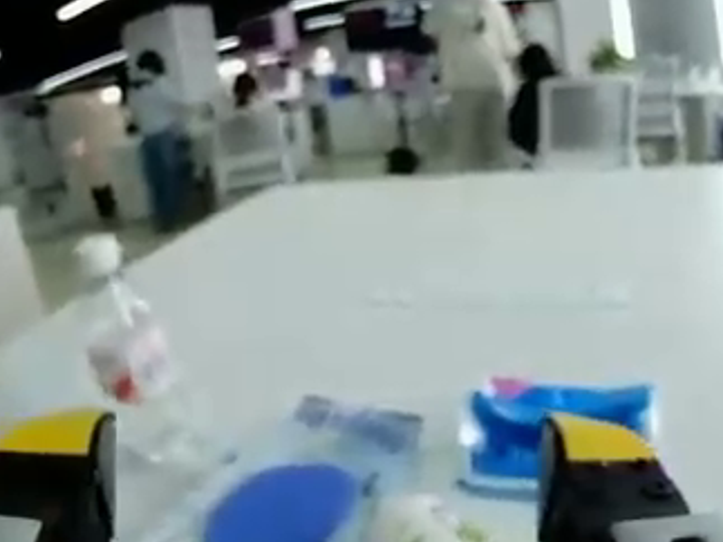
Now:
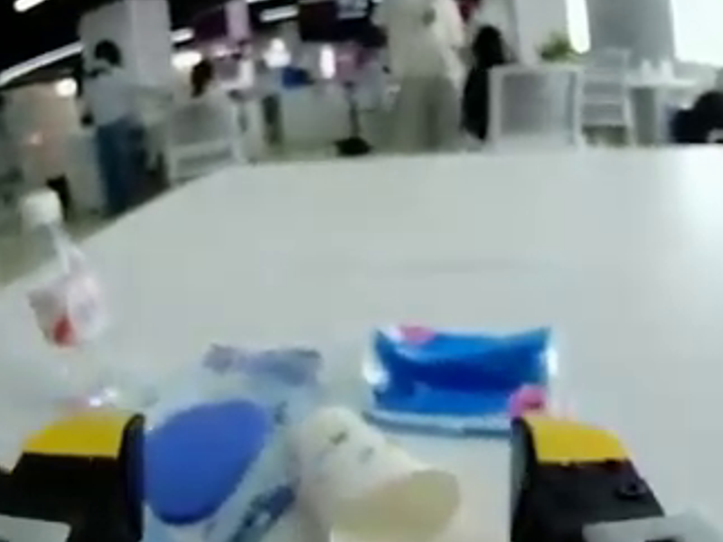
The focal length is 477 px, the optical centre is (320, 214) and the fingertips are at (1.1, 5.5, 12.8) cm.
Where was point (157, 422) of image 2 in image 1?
[231, 487]
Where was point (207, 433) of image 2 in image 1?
[284, 499]
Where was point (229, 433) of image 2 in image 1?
[309, 501]
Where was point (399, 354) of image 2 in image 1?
[496, 414]
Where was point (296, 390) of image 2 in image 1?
[391, 458]
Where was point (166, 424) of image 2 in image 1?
[241, 486]
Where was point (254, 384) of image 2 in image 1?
[344, 446]
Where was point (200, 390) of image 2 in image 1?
[284, 451]
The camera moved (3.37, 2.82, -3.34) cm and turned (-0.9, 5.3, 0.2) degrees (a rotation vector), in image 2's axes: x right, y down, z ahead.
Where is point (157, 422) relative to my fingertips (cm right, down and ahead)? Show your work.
Match in image 1: (231, 487)
Lens distortion: too large to triangulate
Depth ≈ 30.7 cm
Right of the camera ≈ -11.8 cm
Down from the camera ≈ 15.1 cm
From the fingertips = (right, down, depth) − fingertips = (-11.8, 15.1, 30.7) − (1.1, 5.5, 12.8) = (-12.9, 9.6, 17.9) cm
Between the fingers? no
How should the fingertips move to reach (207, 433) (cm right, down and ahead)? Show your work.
Match in image 1: (284, 499)
Lens distortion: too large to triangulate
Depth ≈ 29.1 cm
Right of the camera ≈ -7.7 cm
Down from the camera ≈ 14.8 cm
From the fingertips = (right, down, depth) − fingertips = (-7.7, 14.8, 29.1) − (1.1, 5.5, 12.8) = (-8.8, 9.3, 16.3) cm
Between the fingers? no
